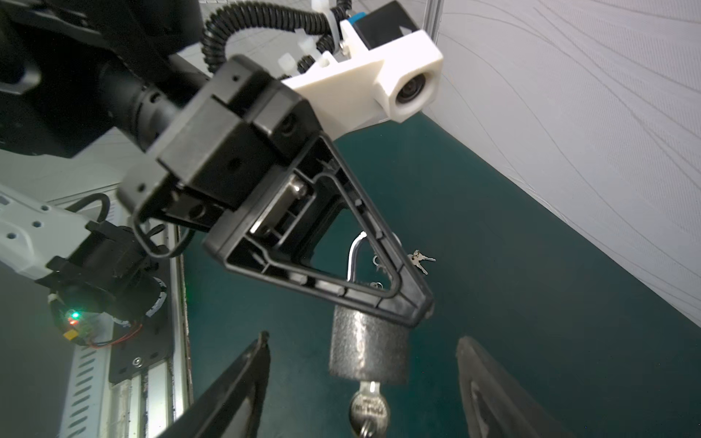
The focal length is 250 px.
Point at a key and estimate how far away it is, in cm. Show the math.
Pixel: (370, 410)
Opposite edges: (349, 409), (389, 409)
Size in pixels = 389 − 349 = 40 px
Actual size ≈ 1.6 cm
Distance from the camera = focal length × actual size / size in pixels = 250 × 1.6 / 40 = 10.0 cm
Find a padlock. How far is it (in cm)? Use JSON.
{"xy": [370, 345], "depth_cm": 9.4}
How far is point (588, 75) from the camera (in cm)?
43.1
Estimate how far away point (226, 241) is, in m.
0.093
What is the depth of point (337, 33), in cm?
13.4
